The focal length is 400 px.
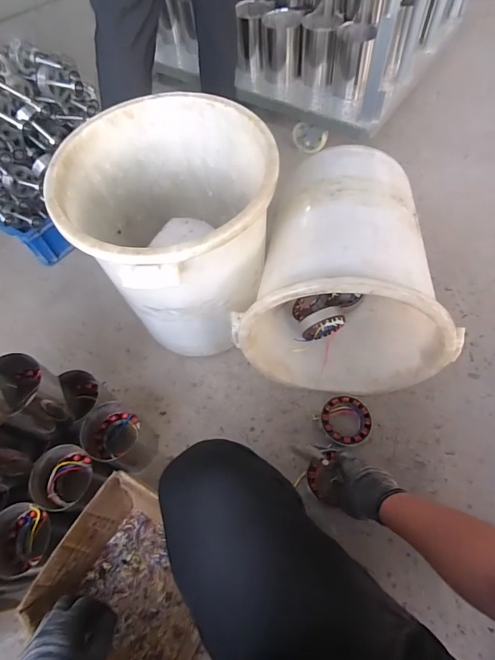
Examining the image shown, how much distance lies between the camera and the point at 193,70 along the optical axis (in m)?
1.517

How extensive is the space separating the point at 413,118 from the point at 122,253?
4.403 ft

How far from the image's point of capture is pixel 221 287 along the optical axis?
773 millimetres

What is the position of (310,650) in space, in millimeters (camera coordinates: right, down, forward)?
(67, 338, 420)

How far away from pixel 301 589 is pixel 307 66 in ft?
4.562

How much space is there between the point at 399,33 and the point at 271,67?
1.305 feet

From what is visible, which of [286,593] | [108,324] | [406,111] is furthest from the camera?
[406,111]

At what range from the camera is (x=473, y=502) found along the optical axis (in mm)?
829

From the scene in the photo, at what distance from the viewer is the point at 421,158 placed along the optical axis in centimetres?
135.5

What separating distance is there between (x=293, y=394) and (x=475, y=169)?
3.227ft

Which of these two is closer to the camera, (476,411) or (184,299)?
(184,299)

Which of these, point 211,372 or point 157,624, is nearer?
point 157,624

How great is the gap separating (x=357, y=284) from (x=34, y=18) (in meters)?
2.121

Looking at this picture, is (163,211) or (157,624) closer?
(157,624)

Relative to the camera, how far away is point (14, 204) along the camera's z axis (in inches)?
41.14

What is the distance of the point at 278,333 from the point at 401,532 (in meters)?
0.509

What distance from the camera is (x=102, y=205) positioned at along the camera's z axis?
856mm

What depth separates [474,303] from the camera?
1.068m

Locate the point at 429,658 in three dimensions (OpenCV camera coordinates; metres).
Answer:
(0.191, 0.346, 0.419)

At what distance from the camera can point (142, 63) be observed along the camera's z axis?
3.027 ft

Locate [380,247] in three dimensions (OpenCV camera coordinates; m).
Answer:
(0.239, -0.147, 0.714)

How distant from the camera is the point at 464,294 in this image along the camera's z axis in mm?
1078

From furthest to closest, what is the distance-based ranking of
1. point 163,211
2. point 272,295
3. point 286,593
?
point 163,211
point 272,295
point 286,593
